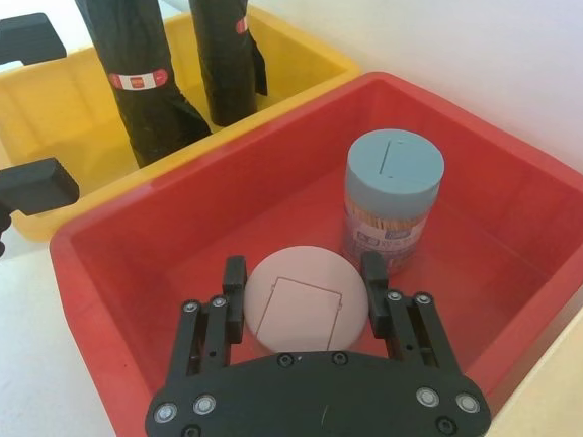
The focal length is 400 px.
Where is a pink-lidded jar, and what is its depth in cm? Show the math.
Pixel: (302, 306)
Edges: (244, 298), (366, 298)
Size in pixels = 366 - 244 = 122 px
True size ≈ 4.7 cm
Distance = focal length · true size / size in pixels = 400 · 4.7 / 122 = 15.4 cm
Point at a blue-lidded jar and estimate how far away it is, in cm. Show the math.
Pixel: (393, 189)
Edges: (344, 184), (432, 208)
Size in pixels = √((432 - 344)² + (208 - 184)²) = 91 px
True size ≈ 4.6 cm
Distance = focal length · true size / size in pixels = 400 · 4.6 / 91 = 20.2 cm
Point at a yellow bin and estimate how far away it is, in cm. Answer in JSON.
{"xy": [55, 118], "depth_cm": 32.1}
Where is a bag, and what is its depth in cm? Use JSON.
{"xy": [130, 42], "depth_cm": 21.4}
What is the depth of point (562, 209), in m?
0.212
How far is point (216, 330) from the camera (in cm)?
14.0
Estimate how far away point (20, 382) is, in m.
0.218
